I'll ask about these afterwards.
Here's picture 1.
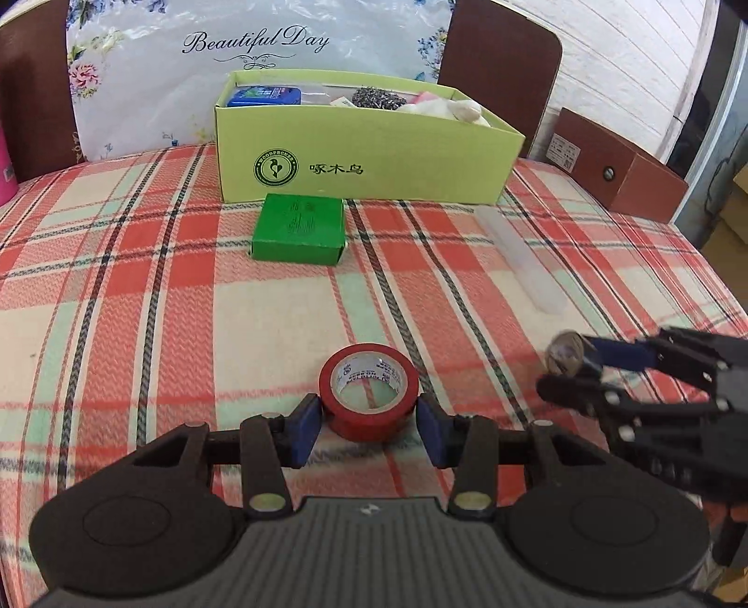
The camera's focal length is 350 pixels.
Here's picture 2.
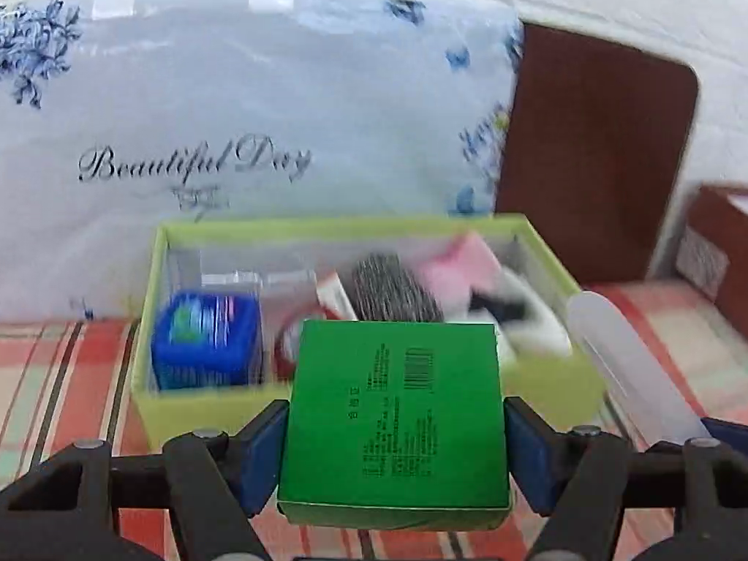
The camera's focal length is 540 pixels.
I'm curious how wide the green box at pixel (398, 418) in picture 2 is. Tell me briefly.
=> About 2.2 inches, judging by the image.
